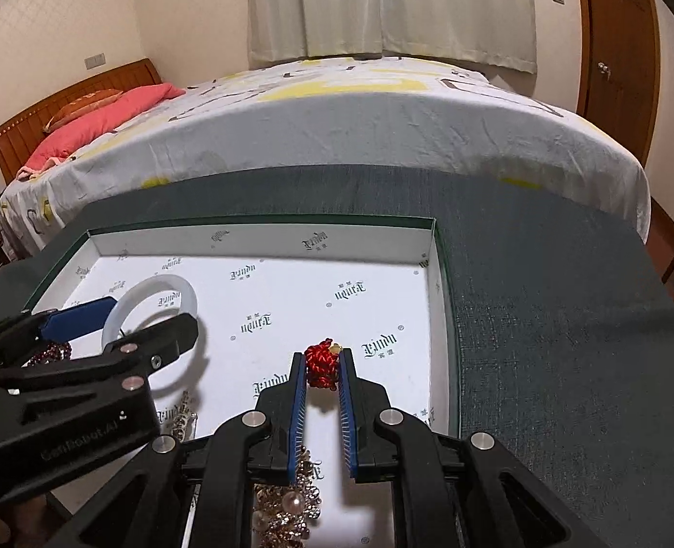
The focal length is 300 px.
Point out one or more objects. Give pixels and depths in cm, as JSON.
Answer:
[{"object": "red knotted charm", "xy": [321, 362], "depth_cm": 11.6}]

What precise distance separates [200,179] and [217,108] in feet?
0.501

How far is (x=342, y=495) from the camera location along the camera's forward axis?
3.83 inches

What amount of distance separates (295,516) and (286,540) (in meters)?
0.013

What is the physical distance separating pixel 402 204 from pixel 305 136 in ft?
0.575

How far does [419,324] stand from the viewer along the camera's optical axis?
0.157m

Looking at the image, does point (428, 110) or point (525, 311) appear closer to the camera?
point (525, 311)

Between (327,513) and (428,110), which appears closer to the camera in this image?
(327,513)

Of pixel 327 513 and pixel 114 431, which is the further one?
pixel 327 513

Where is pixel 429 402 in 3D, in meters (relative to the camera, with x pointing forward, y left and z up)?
(0.124, -0.044, -0.059)

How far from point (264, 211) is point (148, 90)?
4.849 ft

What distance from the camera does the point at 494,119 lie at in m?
0.293

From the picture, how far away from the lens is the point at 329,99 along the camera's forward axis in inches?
13.13

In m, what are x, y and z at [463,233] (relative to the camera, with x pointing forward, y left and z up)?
(0.231, -0.106, 0.034)

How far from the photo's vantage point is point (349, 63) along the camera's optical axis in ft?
3.558

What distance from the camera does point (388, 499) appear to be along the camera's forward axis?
94 mm

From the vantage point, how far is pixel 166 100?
3.853 feet

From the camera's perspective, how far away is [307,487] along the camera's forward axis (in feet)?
0.295
